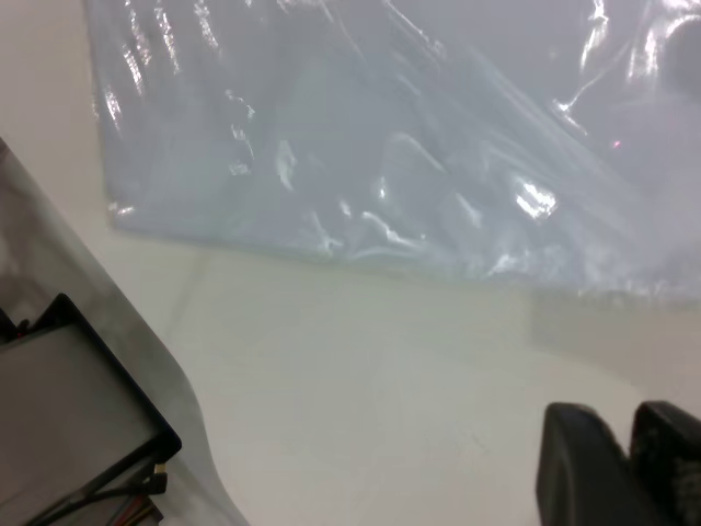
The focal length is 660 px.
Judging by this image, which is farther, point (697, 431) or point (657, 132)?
point (657, 132)

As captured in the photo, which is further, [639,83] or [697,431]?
[639,83]

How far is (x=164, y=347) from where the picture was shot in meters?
0.28

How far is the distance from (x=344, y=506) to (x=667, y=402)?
0.420 ft

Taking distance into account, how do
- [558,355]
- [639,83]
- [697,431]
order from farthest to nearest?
[558,355]
[639,83]
[697,431]

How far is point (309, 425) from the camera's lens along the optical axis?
0.857 feet

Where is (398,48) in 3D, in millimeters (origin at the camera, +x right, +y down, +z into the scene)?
(16, -67, 204)

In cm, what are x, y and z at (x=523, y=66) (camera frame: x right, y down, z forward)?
(5.1, -5.7, 19.0)

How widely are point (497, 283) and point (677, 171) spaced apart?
0.06 m

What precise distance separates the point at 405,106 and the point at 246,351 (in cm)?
11.6

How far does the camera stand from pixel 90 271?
11.30 inches

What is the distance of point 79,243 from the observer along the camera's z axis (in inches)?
11.27

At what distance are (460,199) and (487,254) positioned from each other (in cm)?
1.9

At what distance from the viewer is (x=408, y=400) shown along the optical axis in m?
0.24

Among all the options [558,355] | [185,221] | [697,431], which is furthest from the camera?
[185,221]

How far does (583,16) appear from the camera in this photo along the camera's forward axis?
0.18 m

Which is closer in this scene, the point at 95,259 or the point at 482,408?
the point at 482,408

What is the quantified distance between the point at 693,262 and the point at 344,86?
11.6 centimetres

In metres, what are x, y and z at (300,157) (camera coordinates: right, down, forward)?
(-0.015, -0.038, 0.229)

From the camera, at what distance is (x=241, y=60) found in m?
0.23

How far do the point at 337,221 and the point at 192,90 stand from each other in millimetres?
71

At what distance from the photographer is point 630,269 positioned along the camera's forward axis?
19.4cm

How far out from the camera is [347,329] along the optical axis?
0.24 m
